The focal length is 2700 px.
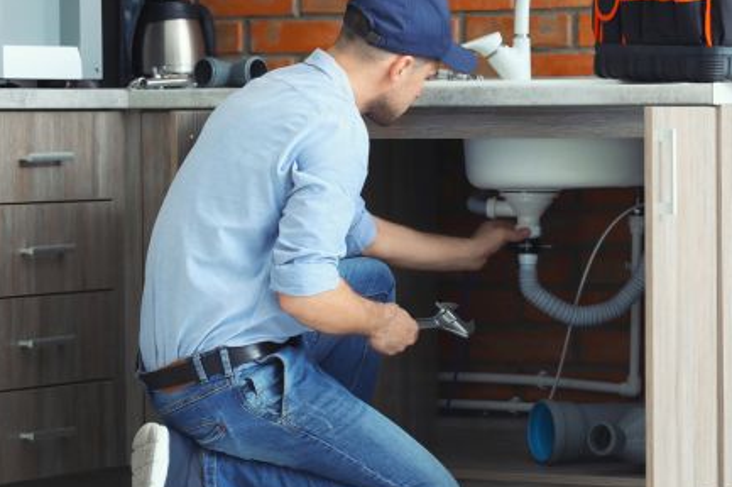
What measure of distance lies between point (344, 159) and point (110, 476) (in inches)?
43.8

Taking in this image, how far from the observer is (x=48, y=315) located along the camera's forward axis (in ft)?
15.0

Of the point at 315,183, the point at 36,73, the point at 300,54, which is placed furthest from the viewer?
the point at 300,54

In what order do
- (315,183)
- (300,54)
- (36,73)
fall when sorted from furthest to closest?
(300,54) → (36,73) → (315,183)

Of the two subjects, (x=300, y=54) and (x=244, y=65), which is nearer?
(x=244, y=65)

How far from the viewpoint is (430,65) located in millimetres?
4175

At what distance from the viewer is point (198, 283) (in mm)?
4050

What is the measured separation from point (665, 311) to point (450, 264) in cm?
64

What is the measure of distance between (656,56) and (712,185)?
0.22 m

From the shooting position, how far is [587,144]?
14.4 ft

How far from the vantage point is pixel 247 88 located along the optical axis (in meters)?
4.12

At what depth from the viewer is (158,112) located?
4645 mm

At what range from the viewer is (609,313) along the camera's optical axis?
483 centimetres

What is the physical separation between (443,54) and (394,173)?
785 millimetres

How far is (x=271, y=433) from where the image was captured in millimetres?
4103

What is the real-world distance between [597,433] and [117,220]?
91 cm

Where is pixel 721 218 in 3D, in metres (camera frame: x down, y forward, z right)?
(-0.04, 4.18, 0.55)

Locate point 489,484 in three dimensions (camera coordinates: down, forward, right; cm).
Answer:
(40, 452, 21)

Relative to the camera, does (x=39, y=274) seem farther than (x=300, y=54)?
No

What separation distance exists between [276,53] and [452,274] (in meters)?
0.59

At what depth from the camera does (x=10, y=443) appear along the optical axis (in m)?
4.50

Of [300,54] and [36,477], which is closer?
[36,477]

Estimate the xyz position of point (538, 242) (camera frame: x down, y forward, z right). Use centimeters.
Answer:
(0, 478, 31)
